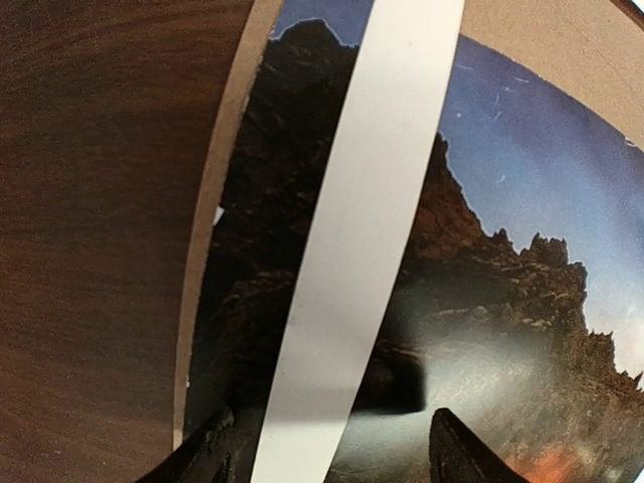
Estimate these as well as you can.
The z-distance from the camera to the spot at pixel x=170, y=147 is 8.0 centimeters.
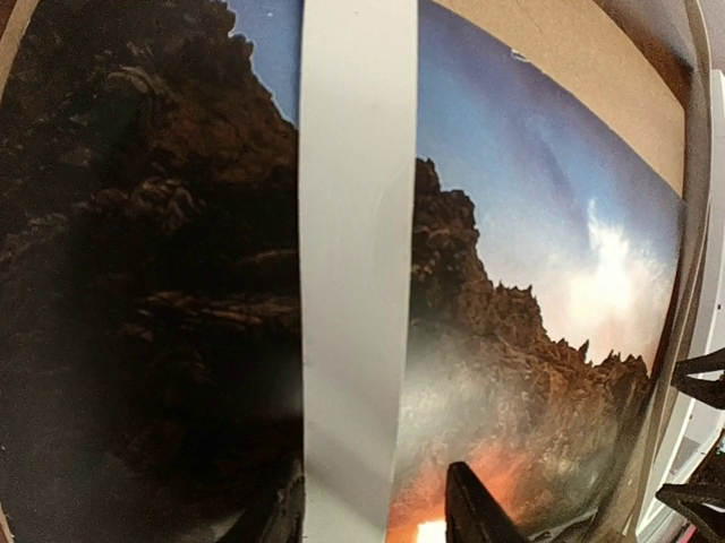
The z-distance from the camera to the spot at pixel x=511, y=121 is 10.6 centimeters.
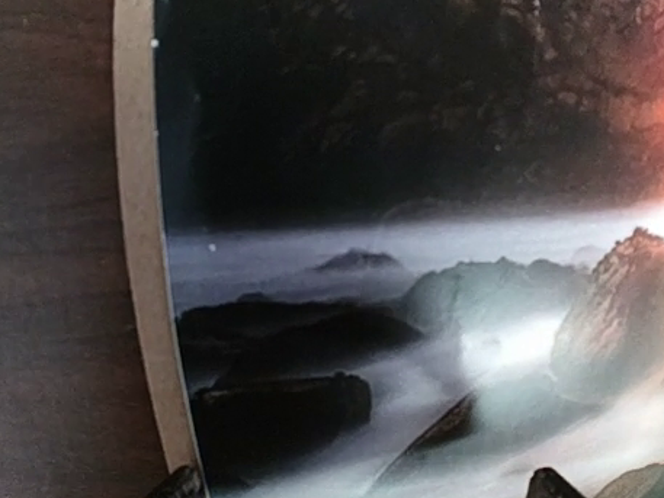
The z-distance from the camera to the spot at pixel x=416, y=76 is 8.2 centimeters.
